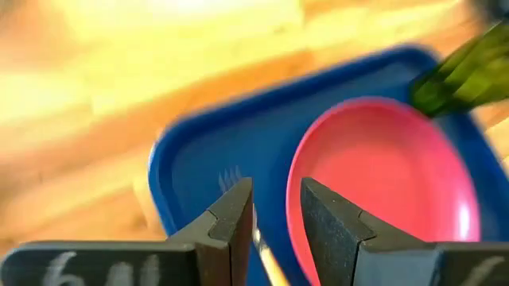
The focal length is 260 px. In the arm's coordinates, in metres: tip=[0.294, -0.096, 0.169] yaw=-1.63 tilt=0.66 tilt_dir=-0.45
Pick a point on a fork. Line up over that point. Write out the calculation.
Fork: at (228, 179)
Spot straight below the gripper: (218, 203)
Offset right in the image: about 0.010 m
Offset up in the image: about 0.026 m
Image right, in the arm's axes = (cos(yaw), sin(yaw)) = (cos(-1.63), sin(-1.63)) = (-0.059, -0.998)
Image up, in the arm's axes = (-sin(yaw), cos(yaw)) = (0.998, -0.059)
Move = offset right * image right + offset up * image up = 0.010 * (-0.059, -0.998) + 0.026 * (0.998, -0.059) = (0.025, -0.012) m
Target = tip + move = (0.294, -0.096) + (0.025, -0.012) = (0.319, -0.108) m
Length of the move = sqrt(0.025^2 + (-0.012)^2) = 0.028 m
Lined up before moving (within 0.02 m)? 0.028 >= 0.02, so no
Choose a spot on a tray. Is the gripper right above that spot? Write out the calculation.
Tray: at (244, 135)
Spot straight below the gripper: (218, 203)
Offset right in the image: about 0.027 m
Offset up in the image: about 0.079 m
Image right, in the arm's axes = (cos(yaw), sin(yaw)) = (cos(-1.63), sin(-1.63)) = (-0.059, -0.998)
Image up, in the arm's axes = (-sin(yaw), cos(yaw)) = (0.998, -0.059)
Move = offset right * image right + offset up * image up = 0.027 * (-0.059, -0.998) + 0.079 * (0.998, -0.059) = (0.077, -0.032) m
Target = tip + move = (0.294, -0.096) + (0.077, -0.032) = (0.371, -0.128) m
Length of the move = sqrt(0.077^2 + (-0.032)^2) = 0.083 m
Lined up (within 0.02 m)? 0.083 >= 0.02, so no
